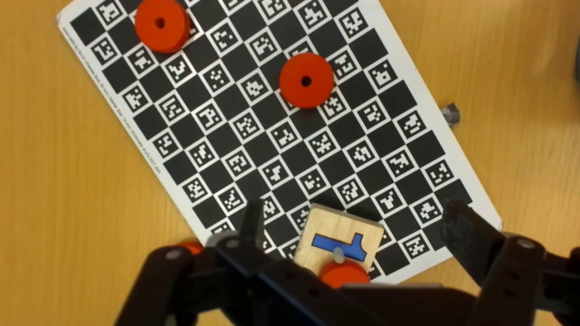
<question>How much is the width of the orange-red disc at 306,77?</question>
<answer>My estimate is 3.6 centimeters.</answer>
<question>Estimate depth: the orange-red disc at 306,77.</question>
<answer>Somewhere near 22.4 centimeters.</answer>
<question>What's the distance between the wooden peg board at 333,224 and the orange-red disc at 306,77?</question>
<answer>They're about 10.3 centimeters apart.</answer>
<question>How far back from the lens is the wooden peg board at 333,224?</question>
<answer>It's about 23.2 centimeters away.</answer>
